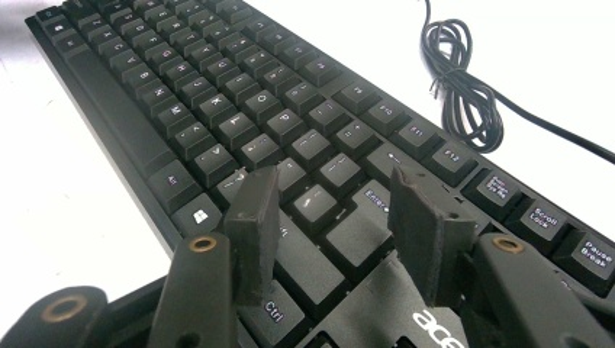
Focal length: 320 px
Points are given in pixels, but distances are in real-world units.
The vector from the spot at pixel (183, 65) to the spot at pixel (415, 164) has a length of one hundred thirty-nine millimetres.
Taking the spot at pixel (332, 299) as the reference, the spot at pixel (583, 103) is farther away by seventy-nine millimetres.
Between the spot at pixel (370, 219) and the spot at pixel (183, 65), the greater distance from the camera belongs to the spot at pixel (183, 65).
